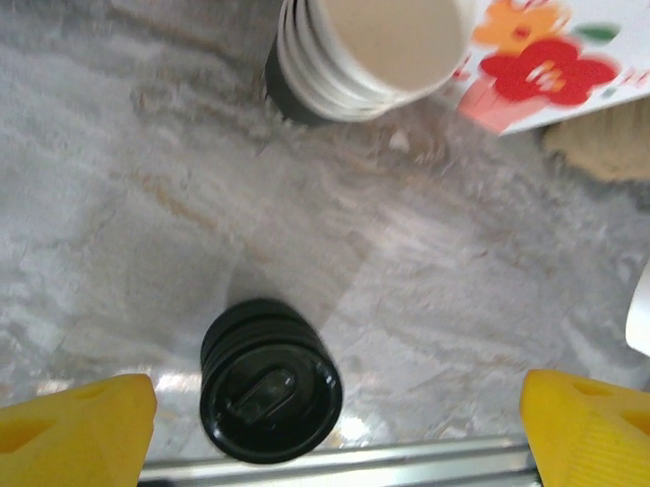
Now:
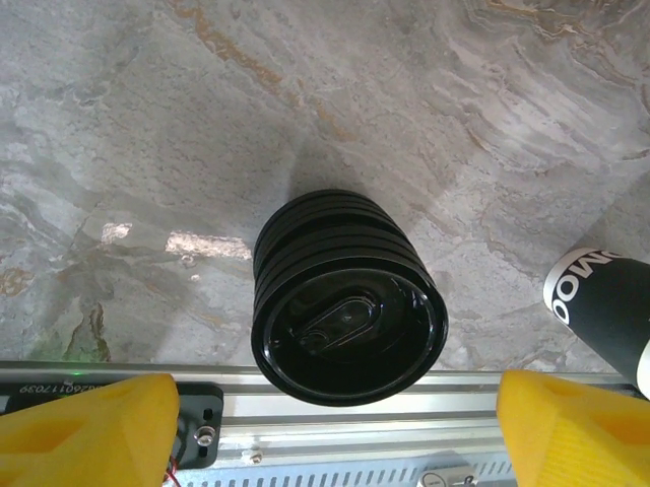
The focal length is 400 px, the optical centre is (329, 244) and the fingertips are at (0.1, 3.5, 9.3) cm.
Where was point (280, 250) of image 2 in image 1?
[220, 342]
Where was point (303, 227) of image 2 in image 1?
[235, 324]
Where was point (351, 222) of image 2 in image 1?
[271, 317]
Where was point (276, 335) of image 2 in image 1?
[219, 407]
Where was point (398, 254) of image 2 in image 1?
[305, 334]
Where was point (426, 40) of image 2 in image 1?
[315, 193]
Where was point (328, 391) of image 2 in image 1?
[262, 451]
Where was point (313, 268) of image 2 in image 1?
[243, 348]
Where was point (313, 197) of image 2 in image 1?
[244, 305]
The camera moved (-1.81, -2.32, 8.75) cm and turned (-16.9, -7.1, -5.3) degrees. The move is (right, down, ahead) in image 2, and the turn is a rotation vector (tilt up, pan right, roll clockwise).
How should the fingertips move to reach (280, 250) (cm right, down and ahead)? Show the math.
Match in image 1: (220, 342)
Lens distortion: small
Corrected for the turn = (220, 342) rotated by (16.9, 7.1, 5.3) degrees = (271, 214)
Shift in y = 214 - 250 = -36 px
Pixels from centre = 214 - 244 = -30 px
Depth = (focal length * move down - pixels from centre * move ahead) / shift = (400 * (-2.32) - (-30) * 8.75) / (-36) = (-928 - (-262.5)) / (-36) = -665.5 / (-36) = 18.5 cm
Right of the camera = (x - centre x) * depth / focal length = (280 - 329) * 18.5 / 400 = -2.3 cm
Down from the camera = (y - centre y) * depth / focal length = (250 - 244) * 18.5 / 400 = 0.3 cm
Offset = (right, down, depth) - fingertips = (-2.3, 0.3, 18.5) - (0.1, 3.5, 9.3) = (-2.4, -3.2, 9.2) cm
Would closing now pinch that exact spot? no
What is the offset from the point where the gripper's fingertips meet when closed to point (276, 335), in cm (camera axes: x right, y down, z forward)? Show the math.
Match in image 1: (219, 407)
Lens distortion: small
Corrected for the turn = (219, 407) rotated by (16.9, 7.1, 5.3) degrees = (269, 271)
Shift in y = 271 - 335 = -64 px
Pixels from centre = 271 - 244 = 27 px
Depth = (focal length * move down - pixels from centre * move ahead) / shift = (400 * (-2.32) - 27 * 8.75) / (-64) = (-928 - 236.25) / (-64) = -1164.25 / (-64) = 18.2 cm
Right of the camera = (x - centre x) * depth / focal length = (276 - 329) * 18.2 / 400 = -2.4 cm
Down from the camera = (y - centre y) * depth / focal length = (335 - 244) * 18.2 / 400 = 4.1 cm
Offset = (right, down, depth) - fingertips = (-2.4, 4.1, 18.2) - (0.1, 3.5, 9.3) = (-2.5, 0.6, 8.9) cm
Would closing now pinch that exact spot? no
